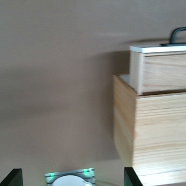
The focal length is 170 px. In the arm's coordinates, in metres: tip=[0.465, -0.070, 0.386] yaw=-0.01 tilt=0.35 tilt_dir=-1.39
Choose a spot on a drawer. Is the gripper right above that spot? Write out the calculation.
Drawer: pixel (176, 69)
Spot straight below the gripper: (71, 71)
Error right in the image ~ 0.233 m
Error up in the image ~ 0.035 m
Image right, in the arm's axes = (cos(yaw), sin(yaw)) = (cos(-0.01), sin(-0.01)) = (1.000, -0.010)
Image up, in the arm's axes = (-sin(yaw), cos(yaw)) = (0.010, 1.000)
Move = error right * image right + error up * image up = 0.233 * (1.000, -0.010) + 0.035 * (0.010, 1.000) = (0.233, 0.033) m
Goal = tip + move = (0.465, -0.070) + (0.233, 0.033) = (0.698, -0.037) m
Distance to move = sqrt(0.233**2 + 0.033**2) = 0.235 m
Lined up (within 0.02 m)? 0.235 >= 0.02, so no
